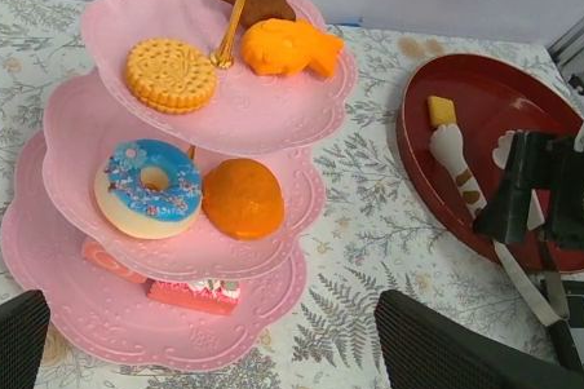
Q: Suppose this photo were printed on window glass so it reads correctly from indoors. Seen from outdoors, is the blue-iced doughnut to the right or left of the orange bun?
A: right
Q: Which of the blue-iced doughnut or the orange bun does not have the other one to its left, from the camera's view?
A: the blue-iced doughnut
